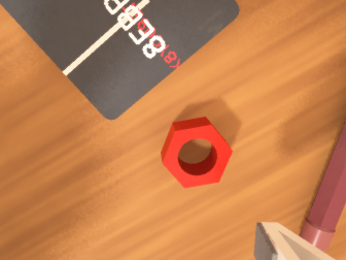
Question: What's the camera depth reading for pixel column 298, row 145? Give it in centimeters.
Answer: 13.2 cm

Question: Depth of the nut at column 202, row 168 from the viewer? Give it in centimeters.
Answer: 12.5 cm

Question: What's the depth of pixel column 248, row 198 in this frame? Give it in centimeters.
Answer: 13.6 cm

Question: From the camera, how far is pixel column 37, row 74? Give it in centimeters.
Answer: 11.7 cm

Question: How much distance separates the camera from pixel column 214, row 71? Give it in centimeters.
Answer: 12.2 cm

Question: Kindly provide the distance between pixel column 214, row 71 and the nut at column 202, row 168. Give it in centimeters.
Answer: 3.1 cm

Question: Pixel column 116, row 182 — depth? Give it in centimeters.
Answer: 13.0 cm

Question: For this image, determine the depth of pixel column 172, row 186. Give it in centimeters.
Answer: 13.2 cm

